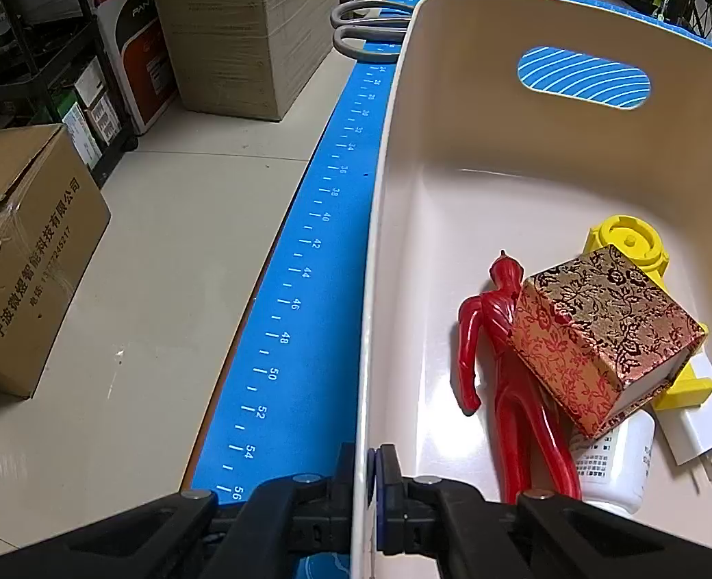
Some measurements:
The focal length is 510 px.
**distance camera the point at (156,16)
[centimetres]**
Roughly 89 cm.

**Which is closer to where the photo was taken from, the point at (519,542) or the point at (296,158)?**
The point at (519,542).

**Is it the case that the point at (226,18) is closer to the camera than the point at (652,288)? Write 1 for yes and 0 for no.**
0

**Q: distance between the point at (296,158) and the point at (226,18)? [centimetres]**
Roughly 31 cm.

